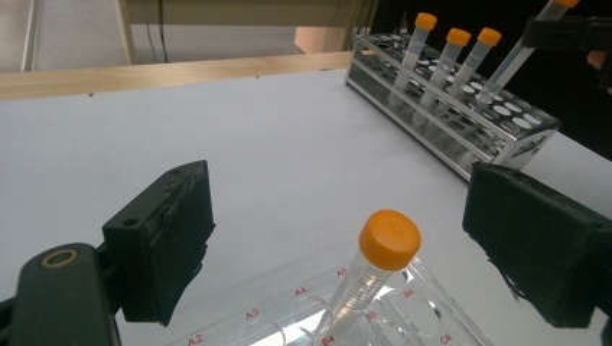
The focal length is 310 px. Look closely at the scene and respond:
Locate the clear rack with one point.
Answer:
[410,309]

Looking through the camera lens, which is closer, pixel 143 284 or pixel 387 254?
pixel 143 284

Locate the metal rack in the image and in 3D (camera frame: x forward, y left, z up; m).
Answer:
[464, 121], at (0.336, -0.170, 0.055)

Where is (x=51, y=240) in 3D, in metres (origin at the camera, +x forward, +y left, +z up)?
(0.214, 0.175, -0.046)

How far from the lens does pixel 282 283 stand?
22.3 centimetres

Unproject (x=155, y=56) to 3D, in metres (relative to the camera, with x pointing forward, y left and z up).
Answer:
(1.485, 0.717, 0.554)

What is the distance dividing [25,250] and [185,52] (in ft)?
6.594

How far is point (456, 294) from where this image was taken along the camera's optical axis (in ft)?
0.794

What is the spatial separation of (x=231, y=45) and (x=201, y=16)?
752mm

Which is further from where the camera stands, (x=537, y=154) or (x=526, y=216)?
(x=537, y=154)

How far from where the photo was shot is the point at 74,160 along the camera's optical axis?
0.270 meters

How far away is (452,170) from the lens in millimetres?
359

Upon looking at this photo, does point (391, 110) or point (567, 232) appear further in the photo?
point (391, 110)

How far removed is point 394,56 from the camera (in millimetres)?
395

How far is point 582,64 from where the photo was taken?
2.980 feet

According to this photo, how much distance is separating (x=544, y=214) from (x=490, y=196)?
1.8 centimetres

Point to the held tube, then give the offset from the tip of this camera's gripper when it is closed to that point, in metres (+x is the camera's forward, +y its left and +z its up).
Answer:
(514, 61), offset (0.190, -0.193, 0.110)

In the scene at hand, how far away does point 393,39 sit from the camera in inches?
17.28

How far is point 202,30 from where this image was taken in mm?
2257

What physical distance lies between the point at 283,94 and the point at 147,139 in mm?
182
